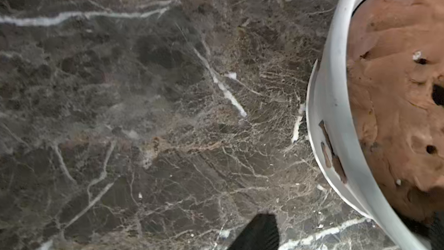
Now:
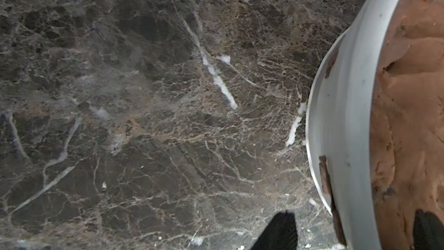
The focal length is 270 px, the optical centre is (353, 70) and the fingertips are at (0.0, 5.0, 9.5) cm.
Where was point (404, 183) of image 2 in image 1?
[385, 137]
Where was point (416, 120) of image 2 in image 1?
[389, 91]
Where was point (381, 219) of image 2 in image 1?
[371, 164]
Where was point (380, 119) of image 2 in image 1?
[362, 94]
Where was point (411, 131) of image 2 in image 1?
[386, 99]
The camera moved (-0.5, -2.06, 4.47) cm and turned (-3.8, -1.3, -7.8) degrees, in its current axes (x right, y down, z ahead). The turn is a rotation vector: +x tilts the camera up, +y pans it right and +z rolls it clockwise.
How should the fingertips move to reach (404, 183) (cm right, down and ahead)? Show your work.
Same point in image 1: (385, 137)
Lens distortion: small
Corrected for the turn = (385, 137) rotated by (3.8, 1.3, 7.8) degrees = (383, 123)
Shift in y = 123 − 183 = -60 px
Pixels from centre = 123 − 70 = 53 px
Depth = (focal length × move down − pixels from centre × move ahead) / shift = (270 × (-2.06) − 53 × 4.47) / (-60) = (-556.2 − 236.91) / (-60) = -793.11 / (-60) = 13.2 cm
Right of the camera ≈ 2.5 cm
Down from the camera ≈ 5.2 cm
From the fingertips = (right, down, depth) − fingertips = (2.5, 5.2, 13.2) − (0.0, 5.0, 9.5) = (2.5, 0.2, 3.7) cm
Is that point where the fingertips would close? no
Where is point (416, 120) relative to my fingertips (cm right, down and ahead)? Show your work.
Same point in image 1: (389, 91)
Lens distortion: small
Corrected for the turn = (389, 91) rotated by (3.8, 1.3, 7.8) degrees = (393, 78)
Shift in y = 78 − 120 = -42 px
Pixels from centre = 78 − 70 = 8 px
Depth = (focal length × move down − pixels from centre × move ahead) / shift = (270 × (-2.06) − 8 × 4.47) / (-42) = (-556.2 − 35.76) / (-42) = -591.96 / (-42) = 14.1 cm
Right of the camera ≈ 3.3 cm
Down from the camera ≈ 2.4 cm
From the fingertips = (right, down, depth) − fingertips = (3.3, 2.4, 14.1) − (0.0, 5.0, 9.5) = (3.3, -2.6, 4.6) cm
Is that point where the fingertips would close? no
